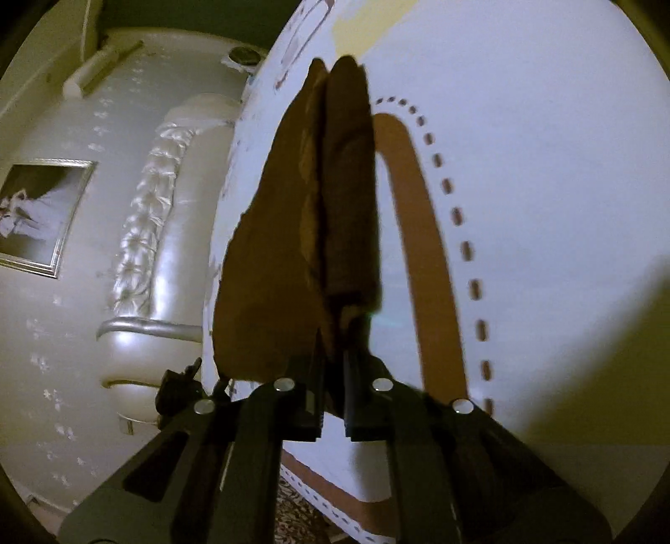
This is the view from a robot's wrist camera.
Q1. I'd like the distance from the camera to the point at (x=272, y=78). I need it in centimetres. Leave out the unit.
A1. 53

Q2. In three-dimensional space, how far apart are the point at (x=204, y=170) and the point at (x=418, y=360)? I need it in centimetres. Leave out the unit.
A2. 146

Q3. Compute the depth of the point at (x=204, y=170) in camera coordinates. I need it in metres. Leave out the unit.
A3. 1.20

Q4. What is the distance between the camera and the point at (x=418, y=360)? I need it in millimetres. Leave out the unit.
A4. 79

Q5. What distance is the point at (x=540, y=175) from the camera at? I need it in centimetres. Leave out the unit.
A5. 5

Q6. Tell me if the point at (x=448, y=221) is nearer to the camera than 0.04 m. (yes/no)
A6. No

